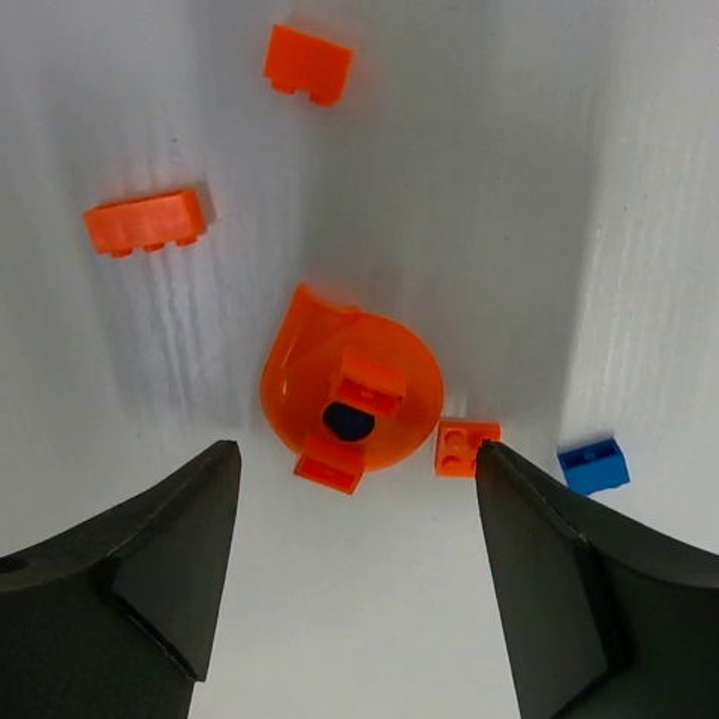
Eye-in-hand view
To widen the gap between the blue brick near x=593, y=468 and the orange lego near x=144, y=223 by moving only the orange lego near x=144, y=223, should it be shoved right or left in the image? Return JSON.
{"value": "left"}
Which one, the orange lego near x=144, y=223 or the blue brick near x=593, y=468, is not the leftmost of the two? Return JSON.
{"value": "the blue brick"}
